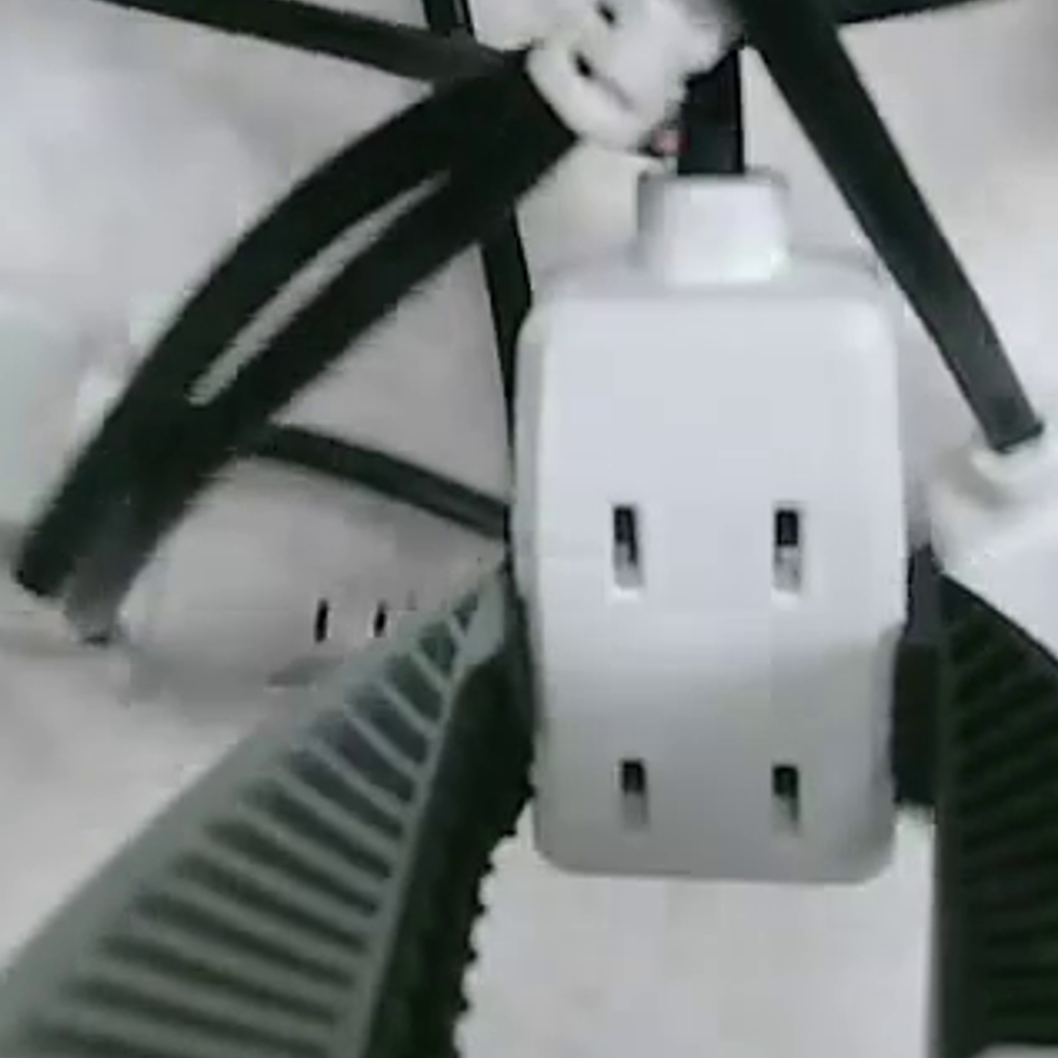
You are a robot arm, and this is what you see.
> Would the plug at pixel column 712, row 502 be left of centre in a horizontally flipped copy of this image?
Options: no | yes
yes
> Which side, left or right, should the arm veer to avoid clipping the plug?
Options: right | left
left
